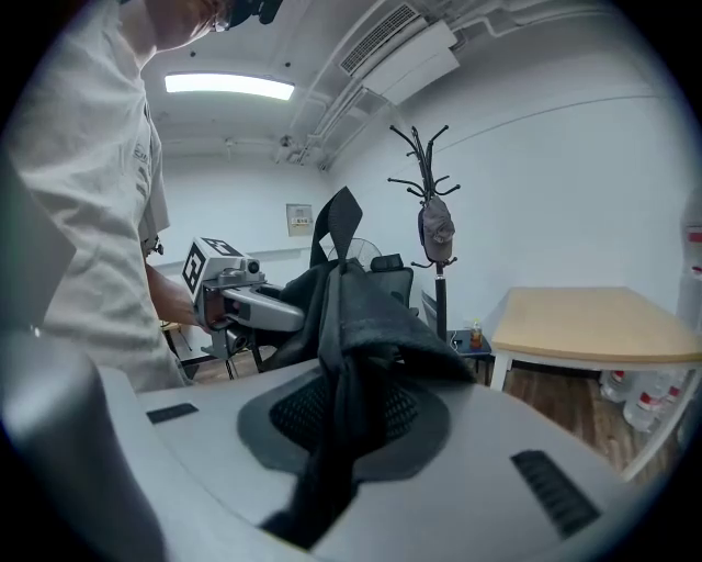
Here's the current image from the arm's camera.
Operator: I need to know which of point x=400, y=228 and point x=353, y=164 is farther from the camera.
Robot: Point x=353, y=164, it's more distant.
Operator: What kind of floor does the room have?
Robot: The room has a brown, wood-look floor.
Operator: How far is point x=476, y=368 from me, looking through this camera, in metres?
Robot: 1.20 m or so.
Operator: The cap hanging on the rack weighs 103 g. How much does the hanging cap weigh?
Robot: The hanging cap weighs 103 g.
Operator: what is distance of point x=292, y=160 to the camera
(Unit: metres)
Robot: Around 2.44 m.
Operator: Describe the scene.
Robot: A person in a light-coloured shirt stands at the left, holding a gripper device with black-and-white markers next to some dark fabric. Behind them is a white-walled room with a rack holding a cap, a wooden-topped table and some plastic bottles. Pipes and a lit lamp run along the ceiling.
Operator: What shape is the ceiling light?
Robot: The ceiling light is a long, narrow rectangle.
Operator: What's the distance to the coat rack @ x=441, y=305 from the camera position, in metres?
Robot: Approximately 0.73 m.
